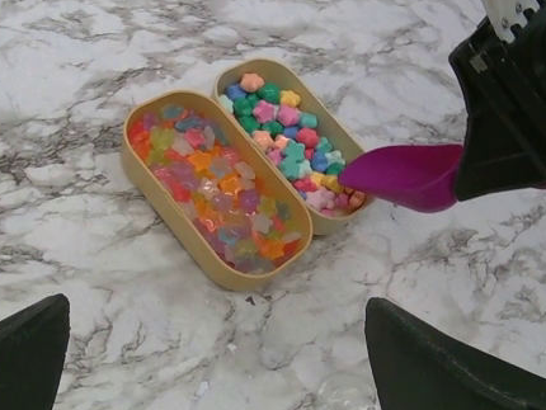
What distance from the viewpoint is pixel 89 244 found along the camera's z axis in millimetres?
403

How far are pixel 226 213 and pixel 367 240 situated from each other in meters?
0.159

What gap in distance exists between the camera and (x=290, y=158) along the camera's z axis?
0.492 meters

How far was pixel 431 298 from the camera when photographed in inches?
19.91

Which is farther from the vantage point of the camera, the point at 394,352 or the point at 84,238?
the point at 84,238

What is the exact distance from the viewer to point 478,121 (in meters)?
0.330

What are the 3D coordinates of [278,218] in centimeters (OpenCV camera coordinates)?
(0.5, 1.3, 45.8)

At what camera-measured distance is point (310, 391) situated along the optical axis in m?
0.411

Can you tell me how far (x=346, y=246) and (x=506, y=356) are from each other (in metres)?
0.198

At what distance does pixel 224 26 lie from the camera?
1.934 ft

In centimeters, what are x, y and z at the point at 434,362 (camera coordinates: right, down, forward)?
(3.2, 3.1, 9.7)

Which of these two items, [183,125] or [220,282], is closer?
[220,282]

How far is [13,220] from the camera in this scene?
389 mm

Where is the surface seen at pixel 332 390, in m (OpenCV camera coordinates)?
(0.051, 0.159, 0.418)

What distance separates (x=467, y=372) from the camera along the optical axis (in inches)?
3.48

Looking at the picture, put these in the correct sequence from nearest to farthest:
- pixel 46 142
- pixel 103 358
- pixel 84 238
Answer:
pixel 103 358, pixel 84 238, pixel 46 142

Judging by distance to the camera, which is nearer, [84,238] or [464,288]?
[84,238]

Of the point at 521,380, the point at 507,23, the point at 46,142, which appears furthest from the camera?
the point at 46,142

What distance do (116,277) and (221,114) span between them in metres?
0.178

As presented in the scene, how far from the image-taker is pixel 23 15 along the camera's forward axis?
1.614 ft

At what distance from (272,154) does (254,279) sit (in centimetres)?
14.2

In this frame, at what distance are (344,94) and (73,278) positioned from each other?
0.380m

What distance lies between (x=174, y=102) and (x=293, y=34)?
23.0 centimetres
